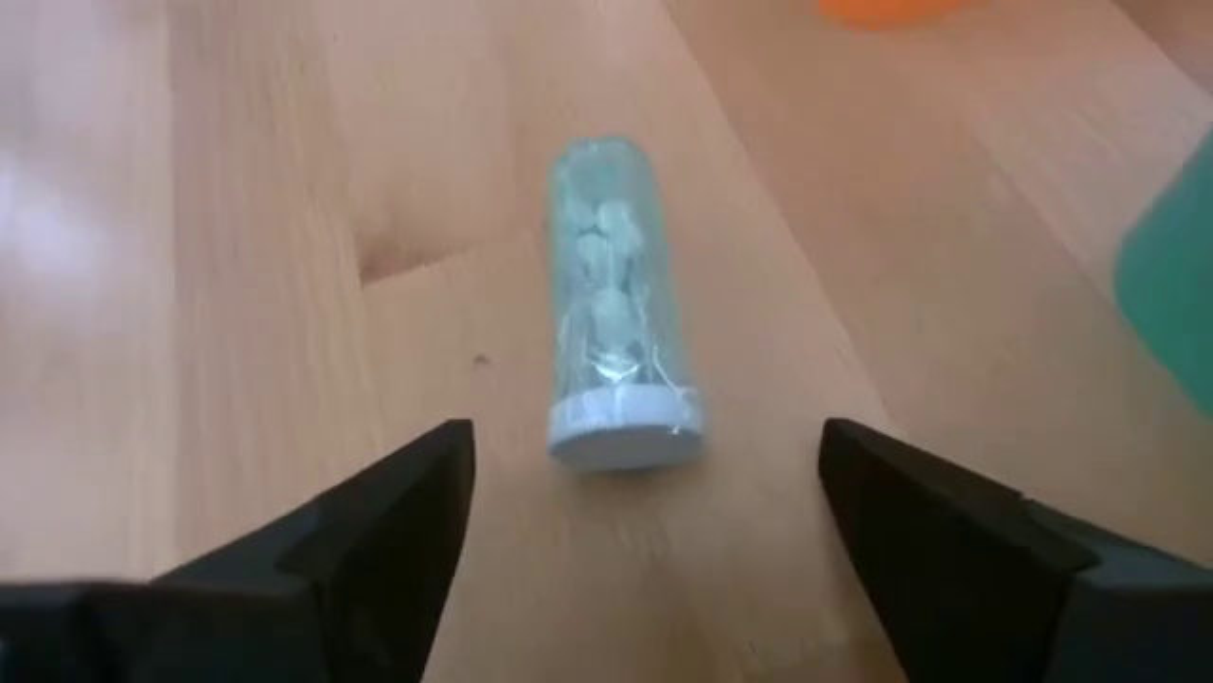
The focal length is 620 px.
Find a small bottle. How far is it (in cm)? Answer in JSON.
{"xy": [626, 418], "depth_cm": 9.5}
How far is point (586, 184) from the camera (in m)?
0.12
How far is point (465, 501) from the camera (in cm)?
9.6
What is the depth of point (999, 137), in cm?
13.6
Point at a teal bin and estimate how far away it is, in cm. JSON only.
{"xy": [1164, 266], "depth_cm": 10.3}
